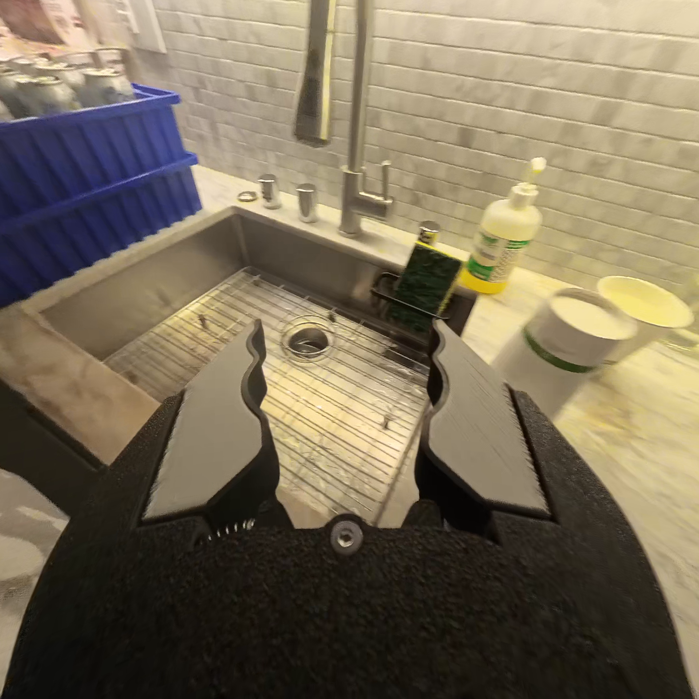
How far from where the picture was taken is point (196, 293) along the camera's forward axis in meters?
0.684

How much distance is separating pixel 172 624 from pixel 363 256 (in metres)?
0.583

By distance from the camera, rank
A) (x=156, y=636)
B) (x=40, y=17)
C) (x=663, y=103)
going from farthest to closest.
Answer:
(x=40, y=17) → (x=663, y=103) → (x=156, y=636)

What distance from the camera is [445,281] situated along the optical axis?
1.665 ft

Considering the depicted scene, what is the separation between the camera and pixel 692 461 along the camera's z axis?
328mm

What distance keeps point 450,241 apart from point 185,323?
1.941 ft

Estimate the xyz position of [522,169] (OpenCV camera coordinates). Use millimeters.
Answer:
(276, -286, 467)

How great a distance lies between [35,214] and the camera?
1.302 feet

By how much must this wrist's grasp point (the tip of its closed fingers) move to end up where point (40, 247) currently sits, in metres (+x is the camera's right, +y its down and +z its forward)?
(-0.448, -0.134, 0.272)

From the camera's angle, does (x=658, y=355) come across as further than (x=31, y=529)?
Yes

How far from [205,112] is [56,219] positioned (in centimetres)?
45.6

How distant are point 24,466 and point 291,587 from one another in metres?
0.419

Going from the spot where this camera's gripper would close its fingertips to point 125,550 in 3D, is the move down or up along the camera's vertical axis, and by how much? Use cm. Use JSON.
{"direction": "down", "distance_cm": 5.1}

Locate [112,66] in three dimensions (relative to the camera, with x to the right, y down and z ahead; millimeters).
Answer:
(-539, -643, 667)

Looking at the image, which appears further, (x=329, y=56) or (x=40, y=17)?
(x=40, y=17)

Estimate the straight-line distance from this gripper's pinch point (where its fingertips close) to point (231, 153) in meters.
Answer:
0.795

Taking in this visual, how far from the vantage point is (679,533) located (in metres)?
0.280

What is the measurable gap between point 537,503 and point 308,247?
2.106 feet

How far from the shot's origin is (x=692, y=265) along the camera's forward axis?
438 millimetres

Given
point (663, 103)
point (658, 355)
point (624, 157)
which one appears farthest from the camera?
point (658, 355)

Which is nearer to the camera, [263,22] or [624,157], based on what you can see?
[624,157]

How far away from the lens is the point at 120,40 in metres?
0.670

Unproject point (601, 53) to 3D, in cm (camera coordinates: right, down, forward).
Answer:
(30.7, -35.9, 35.6)

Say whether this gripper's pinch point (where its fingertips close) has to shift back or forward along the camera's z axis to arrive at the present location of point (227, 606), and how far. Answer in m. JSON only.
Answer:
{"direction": "back", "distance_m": 0.109}

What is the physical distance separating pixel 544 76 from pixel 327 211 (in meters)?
0.421

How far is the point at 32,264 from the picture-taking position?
42.0cm

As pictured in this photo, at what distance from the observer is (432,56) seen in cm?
43.3
